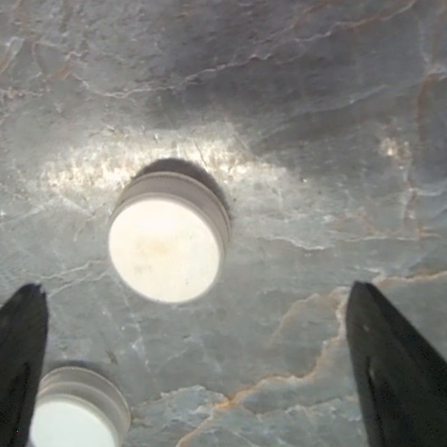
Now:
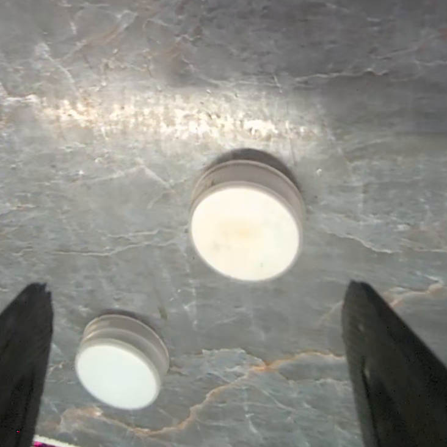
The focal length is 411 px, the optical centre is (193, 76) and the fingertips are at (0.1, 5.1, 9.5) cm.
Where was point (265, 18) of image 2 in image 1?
[143, 21]
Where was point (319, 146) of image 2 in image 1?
[225, 144]
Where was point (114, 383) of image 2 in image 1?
out of view
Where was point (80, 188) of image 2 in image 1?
[5, 230]
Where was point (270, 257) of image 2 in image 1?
[193, 272]
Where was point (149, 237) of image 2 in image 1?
[81, 273]
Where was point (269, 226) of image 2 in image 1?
[186, 238]
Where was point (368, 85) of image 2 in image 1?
[257, 72]
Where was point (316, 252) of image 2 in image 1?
[250, 261]
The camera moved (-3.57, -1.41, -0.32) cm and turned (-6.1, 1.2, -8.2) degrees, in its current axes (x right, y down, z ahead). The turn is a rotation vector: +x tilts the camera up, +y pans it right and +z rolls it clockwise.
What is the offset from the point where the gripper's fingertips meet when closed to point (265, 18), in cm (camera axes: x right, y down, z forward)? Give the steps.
Match in image 1: (143, 21)
Lens distortion: small
Corrected for the turn = (143, 21) rotated by (6.1, -1.2, 8.2) degrees = (145, -32)
Disparity in x = 145 − 265 = -120 px
Pixels from centre = 145 − 193 = -48 px
Depth = (focal length × move right − pixels from centre × move ahead) / disparity = (411 × (-3.57) − (-48) × (-0.32)) / (-120) = (-1467.27 − 15.36) / (-120) = -1482.63 / (-120) = 12.4 cm
Right of the camera ≈ 2.2 cm
Down from the camera ≈ -1.6 cm
From the fingertips = (right, down, depth) − fingertips = (2.2, -1.6, 12.4) − (0.1, 5.1, 9.5) = (2.1, -6.7, 2.9) cm
Between the fingers? no
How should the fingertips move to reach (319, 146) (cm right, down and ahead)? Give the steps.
Match in image 1: (225, 144)
Lens distortion: small
Corrected for the turn = (225, 144) rotated by (6.1, -1.2, 8.2) degrees = (209, 103)
Disparity in x = 209 − 319 = -110 px
Pixels from centre = 209 − 193 = 16 px
Depth = (focal length × move right − pixels from centre × move ahead) / disparity = (411 × (-3.57) − 16 × (-0.32)) / (-110) = (-1467.27 − (-5.12)) / (-110) = -1462.15 / (-110) = 13.3 cm
Right of the camera ≈ 4.1 cm
Down from the camera ≈ 2.1 cm
From the fingertips = (right, down, depth) − fingertips = (4.1, 2.1, 13.3) − (0.1, 5.1, 9.5) = (4.0, -3.0, 3.8) cm
Between the fingers? no
